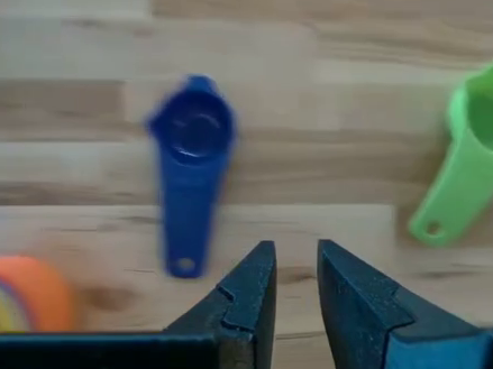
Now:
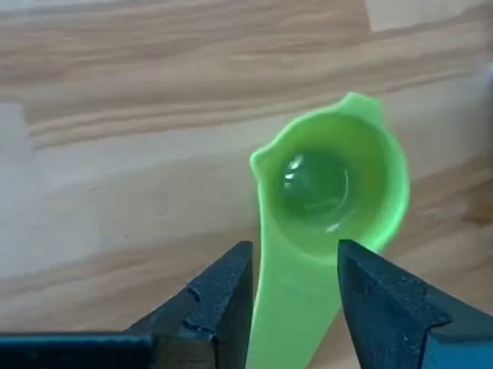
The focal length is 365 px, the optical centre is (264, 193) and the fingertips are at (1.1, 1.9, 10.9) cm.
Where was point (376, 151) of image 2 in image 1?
out of view
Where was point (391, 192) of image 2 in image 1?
out of view
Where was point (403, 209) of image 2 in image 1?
out of view
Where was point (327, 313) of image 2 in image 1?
[490, 189]
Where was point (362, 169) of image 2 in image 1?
out of view
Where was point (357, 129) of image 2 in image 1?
out of view
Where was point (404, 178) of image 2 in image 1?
out of view
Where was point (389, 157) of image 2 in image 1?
out of view
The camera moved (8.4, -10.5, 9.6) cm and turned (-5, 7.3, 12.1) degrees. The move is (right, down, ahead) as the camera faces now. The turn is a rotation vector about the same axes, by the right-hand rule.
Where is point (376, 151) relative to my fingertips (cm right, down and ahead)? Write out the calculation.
Match in image 1: out of view, so can't triangulate
Depth ≈ 16.2 cm
Right of the camera = (x − centre x) × depth ÷ focal length = (376 − 264) × 16.2 ÷ 365 = 5.0 cm
Down from the camera = (y − centre y) × depth ÷ focal length = (151 − 193) × 16.2 ÷ 365 = -1.9 cm
From the fingertips = (right, down, depth) − fingertips = (5.0, -1.9, 16.2) − (1.1, 1.9, 10.9) = (3.9, -3.8, 5.3) cm
Would the fingertips close on that exact spot? no
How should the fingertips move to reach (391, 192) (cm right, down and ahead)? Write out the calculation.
Match in image 1: out of view, so can't triangulate
Depth ≈ 16.4 cm
Right of the camera = (x − centre x) × depth ÷ focal length = (391 − 264) × 16.4 ÷ 365 = 5.7 cm
Down from the camera = (y − centre y) × depth ÷ focal length = (192 − 193) × 16.4 ÷ 365 = 0.0 cm
From the fingertips = (right, down, depth) − fingertips = (5.7, 0.0, 16.4) − (1.1, 1.9, 10.9) = (4.6, -1.9, 5.5) cm
Would the fingertips close on that exact spot? no
